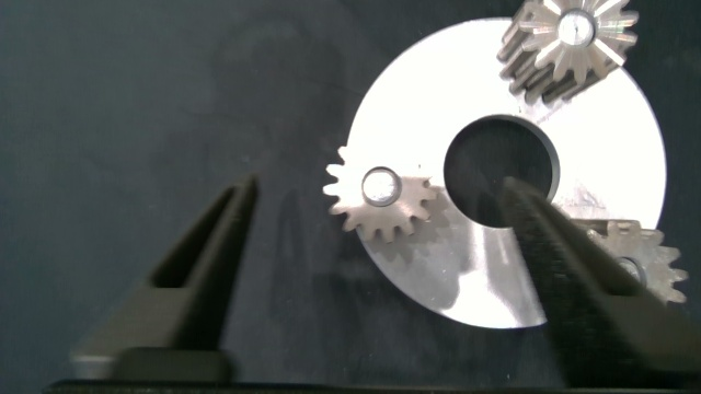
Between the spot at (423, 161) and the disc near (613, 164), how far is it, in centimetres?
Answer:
Somewhere around 8.4 cm.
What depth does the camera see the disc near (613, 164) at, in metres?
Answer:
The disc near (613, 164) sits about 0.157 m away.
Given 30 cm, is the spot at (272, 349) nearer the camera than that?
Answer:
Yep
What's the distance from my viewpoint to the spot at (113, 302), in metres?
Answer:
Approximately 0.179 m.
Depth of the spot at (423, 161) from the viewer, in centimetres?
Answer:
The camera is 16.5 cm from the spot at (423, 161).
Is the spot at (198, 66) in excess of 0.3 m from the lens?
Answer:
Nope
